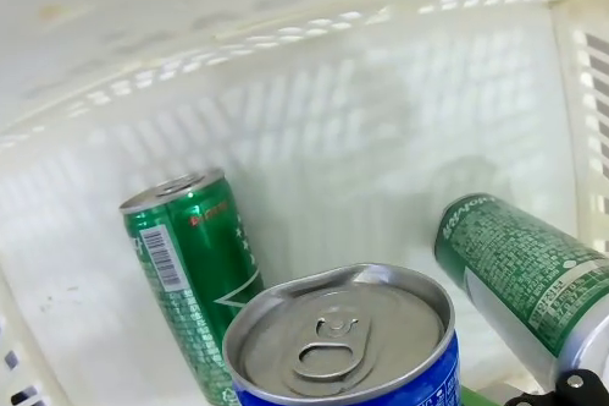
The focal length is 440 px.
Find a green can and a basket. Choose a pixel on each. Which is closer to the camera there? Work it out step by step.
Green can: pixel (184, 224), depth ≈ 17.9 cm
Basket: pixel (366, 81), depth ≈ 21.1 cm
Depths: 17.9 < 21.1
Closer: green can
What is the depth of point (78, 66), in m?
0.09
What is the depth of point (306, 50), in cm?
20.3
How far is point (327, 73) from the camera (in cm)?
20.8
